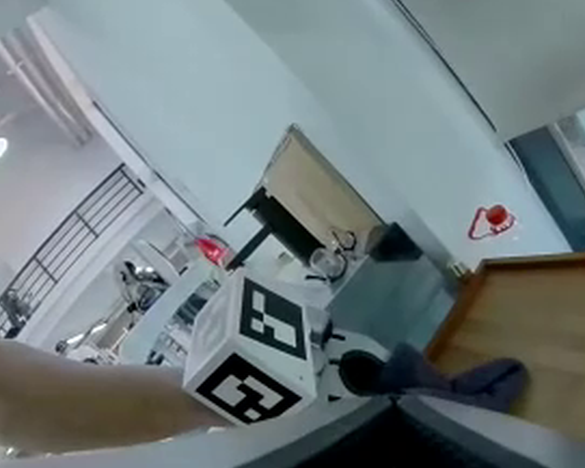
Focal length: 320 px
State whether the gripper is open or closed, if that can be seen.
Can't tell from this view
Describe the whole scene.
The view is tilted and shows a bright indoor space with pale walls and a dark railing on the left. A white cube with black square markers sits near the center, with a bare arm reaching in from the left and a dark bluish-grey cloth beside it. A wood-colored surface with a raised edge is on the right, and a red object rests against the pale surface above it.
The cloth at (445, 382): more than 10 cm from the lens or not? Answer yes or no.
yes
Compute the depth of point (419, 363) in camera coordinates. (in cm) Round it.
25 cm
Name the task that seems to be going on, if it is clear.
Unclear, perhaps handling the marker cube
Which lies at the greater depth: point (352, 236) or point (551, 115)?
point (352, 236)
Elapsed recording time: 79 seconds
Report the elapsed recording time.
79 seconds
